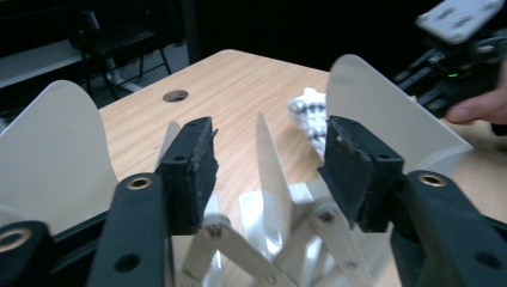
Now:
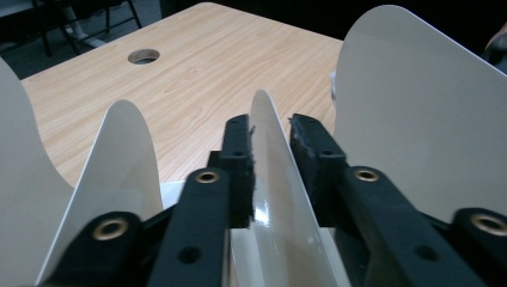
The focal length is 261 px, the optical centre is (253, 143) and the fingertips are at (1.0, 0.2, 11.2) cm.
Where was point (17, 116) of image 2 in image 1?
[96, 138]
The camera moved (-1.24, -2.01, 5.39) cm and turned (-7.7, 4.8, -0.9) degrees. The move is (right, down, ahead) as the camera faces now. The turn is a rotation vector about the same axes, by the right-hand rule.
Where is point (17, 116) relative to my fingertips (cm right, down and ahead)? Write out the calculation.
Same point in image 1: (96, 138)
Lens distortion: small
Corrected for the turn = (96, 138) rotated by (7.7, -4.8, 0.9) degrees = (63, 98)
Shift in x = 63 - 17 = 46 px
Pixels from centre = 63 - 253 = -190 px
Depth = (focal length * move right - pixels from centre * move ahead) / shift = (261 * (-1.24) - (-190) * 5.39) / 46 = (-323.64 - (-1024.1)) / 46 = 700.46 / 46 = 15.2 cm
Right of the camera: about -14.0 cm
Down from the camera: about -1.6 cm
From the fingertips = (right, down, depth) - fingertips = (-14.0, -1.6, 15.2) - (1.0, 0.2, 11.2) = (-15.0, -1.8, 4.0) cm
Between the fingers? no
